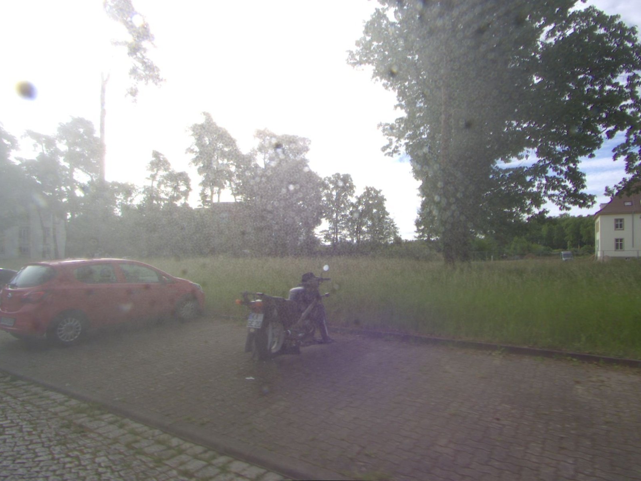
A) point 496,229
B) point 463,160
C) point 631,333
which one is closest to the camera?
point 631,333

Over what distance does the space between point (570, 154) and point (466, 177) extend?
8.68 meters

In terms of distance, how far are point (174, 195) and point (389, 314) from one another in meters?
75.0

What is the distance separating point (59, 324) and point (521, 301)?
8.25 metres

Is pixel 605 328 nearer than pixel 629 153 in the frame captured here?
Yes

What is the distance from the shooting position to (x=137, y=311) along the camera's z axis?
7.89 meters

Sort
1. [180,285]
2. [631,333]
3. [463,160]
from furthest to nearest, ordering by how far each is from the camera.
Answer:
[463,160]
[180,285]
[631,333]

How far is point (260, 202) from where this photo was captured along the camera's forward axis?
246 ft

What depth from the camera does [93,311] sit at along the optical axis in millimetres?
7157

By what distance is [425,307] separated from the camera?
766cm

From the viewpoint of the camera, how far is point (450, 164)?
20.7m

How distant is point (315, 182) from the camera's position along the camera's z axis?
54.9 m

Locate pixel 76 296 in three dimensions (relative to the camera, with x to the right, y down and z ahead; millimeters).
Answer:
(-4300, 954, 6957)

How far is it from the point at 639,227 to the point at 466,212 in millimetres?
76105

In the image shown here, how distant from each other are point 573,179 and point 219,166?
39.9 metres

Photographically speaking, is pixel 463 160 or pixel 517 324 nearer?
pixel 517 324

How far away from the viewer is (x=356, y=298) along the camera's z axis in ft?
27.1

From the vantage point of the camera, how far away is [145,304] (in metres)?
8.01

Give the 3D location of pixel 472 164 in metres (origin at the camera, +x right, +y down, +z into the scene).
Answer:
(7.91, -3.83, 20.55)

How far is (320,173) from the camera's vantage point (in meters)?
55.1

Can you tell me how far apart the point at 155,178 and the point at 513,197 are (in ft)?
234

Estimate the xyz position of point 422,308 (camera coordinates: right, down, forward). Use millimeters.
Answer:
(1913, 1233, 7330)

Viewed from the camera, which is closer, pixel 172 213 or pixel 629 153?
pixel 629 153
